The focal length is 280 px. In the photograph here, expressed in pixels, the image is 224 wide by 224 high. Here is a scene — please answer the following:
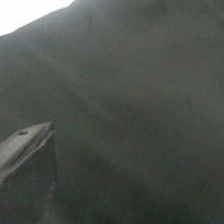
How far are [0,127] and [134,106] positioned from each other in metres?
0.082

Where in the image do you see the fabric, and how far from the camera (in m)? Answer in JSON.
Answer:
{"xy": [148, 109], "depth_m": 0.176}

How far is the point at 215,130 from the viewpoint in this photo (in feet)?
0.537

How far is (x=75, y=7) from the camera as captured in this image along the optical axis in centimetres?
22.9

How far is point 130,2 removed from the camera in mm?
230

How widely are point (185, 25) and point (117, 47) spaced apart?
0.187 feet

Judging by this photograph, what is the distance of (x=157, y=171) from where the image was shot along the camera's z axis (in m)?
0.153

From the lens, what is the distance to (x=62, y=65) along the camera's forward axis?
20.2cm

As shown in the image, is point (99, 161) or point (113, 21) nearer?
point (99, 161)

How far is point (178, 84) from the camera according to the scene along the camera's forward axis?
0.607 ft

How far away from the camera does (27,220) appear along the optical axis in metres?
0.074

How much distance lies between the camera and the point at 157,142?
0.163 m

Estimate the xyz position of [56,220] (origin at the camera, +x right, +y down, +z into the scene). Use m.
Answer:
(-0.028, 0.056, 0.146)

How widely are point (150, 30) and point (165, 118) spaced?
0.078 m

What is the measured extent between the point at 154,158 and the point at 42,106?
0.259 feet

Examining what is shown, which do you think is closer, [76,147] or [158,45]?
[76,147]

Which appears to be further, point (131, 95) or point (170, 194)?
point (131, 95)

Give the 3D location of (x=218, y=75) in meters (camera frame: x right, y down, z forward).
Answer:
(0.073, -0.025, 0.187)
